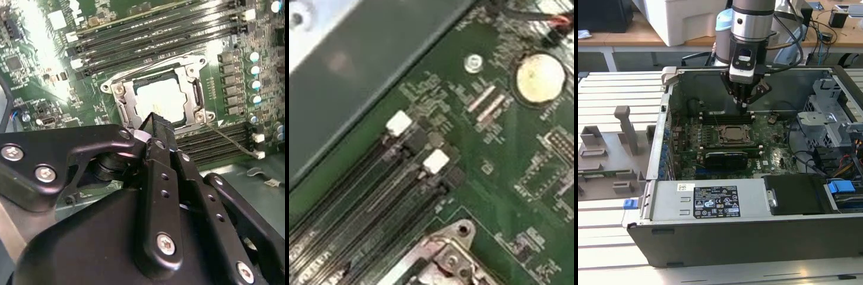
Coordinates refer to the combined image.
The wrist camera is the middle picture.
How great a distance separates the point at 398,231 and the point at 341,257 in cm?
2.8

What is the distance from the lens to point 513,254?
0.237 meters

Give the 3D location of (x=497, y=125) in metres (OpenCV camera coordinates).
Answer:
(0.029, -0.007, 0.239)

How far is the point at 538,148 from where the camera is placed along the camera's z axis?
0.239 m

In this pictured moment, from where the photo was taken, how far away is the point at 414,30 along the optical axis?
19.7 cm

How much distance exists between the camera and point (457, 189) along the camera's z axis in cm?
23.8

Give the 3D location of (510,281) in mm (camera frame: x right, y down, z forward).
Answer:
(35, 61, 237)

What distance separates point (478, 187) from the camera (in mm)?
238

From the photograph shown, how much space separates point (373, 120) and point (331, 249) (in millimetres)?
58

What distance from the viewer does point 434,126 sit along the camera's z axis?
0.239m

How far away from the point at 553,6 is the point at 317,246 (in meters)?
0.143

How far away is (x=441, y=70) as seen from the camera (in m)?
0.240

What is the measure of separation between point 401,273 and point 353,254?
2.2cm

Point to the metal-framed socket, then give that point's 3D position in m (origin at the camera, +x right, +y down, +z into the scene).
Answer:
(469,270), at (0.017, 0.055, 0.233)

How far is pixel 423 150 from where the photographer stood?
0.770 feet
